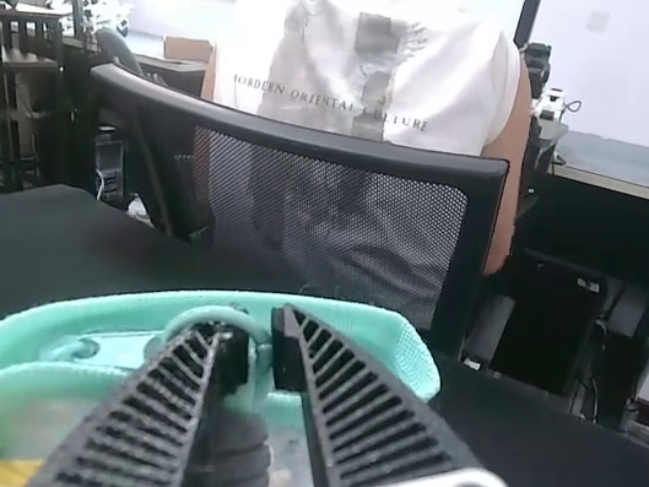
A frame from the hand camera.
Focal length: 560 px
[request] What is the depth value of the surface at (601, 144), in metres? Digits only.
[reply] 1.90
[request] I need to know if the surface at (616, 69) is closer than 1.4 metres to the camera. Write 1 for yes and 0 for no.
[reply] 0
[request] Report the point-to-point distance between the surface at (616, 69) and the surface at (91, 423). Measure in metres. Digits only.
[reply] 2.07
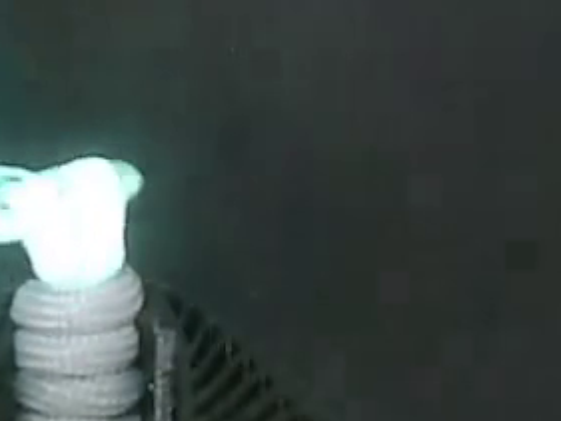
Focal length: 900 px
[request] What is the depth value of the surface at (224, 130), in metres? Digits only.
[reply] 0.18
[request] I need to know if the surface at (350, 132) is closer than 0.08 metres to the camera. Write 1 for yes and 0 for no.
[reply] 0
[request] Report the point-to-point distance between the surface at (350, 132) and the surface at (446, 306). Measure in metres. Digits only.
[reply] 0.04
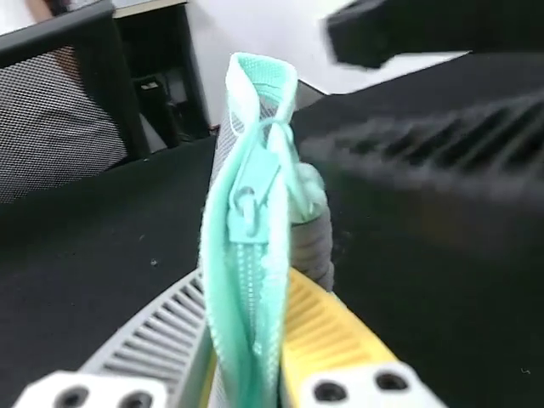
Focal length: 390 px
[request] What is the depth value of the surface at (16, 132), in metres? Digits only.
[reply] 0.56
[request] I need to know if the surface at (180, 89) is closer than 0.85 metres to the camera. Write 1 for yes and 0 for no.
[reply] 0
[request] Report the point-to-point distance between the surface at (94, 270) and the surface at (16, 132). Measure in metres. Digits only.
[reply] 0.34
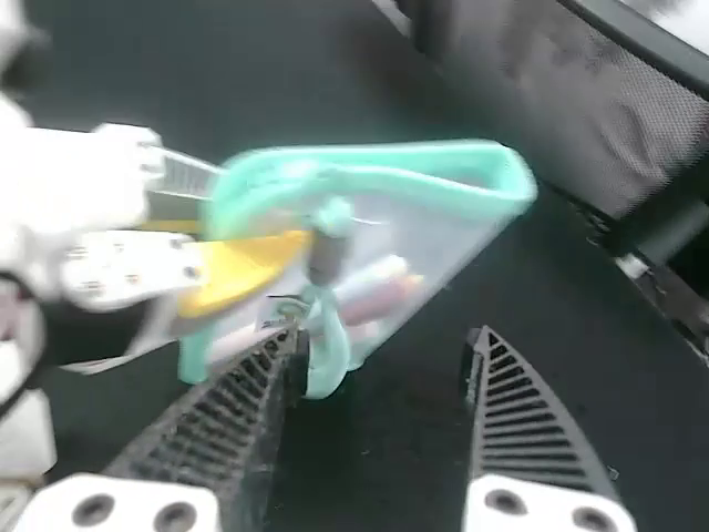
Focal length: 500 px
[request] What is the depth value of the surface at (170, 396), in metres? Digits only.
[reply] 0.32
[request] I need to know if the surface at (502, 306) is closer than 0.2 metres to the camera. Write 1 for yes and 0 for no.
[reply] 0
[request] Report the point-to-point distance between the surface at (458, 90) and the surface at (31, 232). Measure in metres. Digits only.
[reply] 0.52
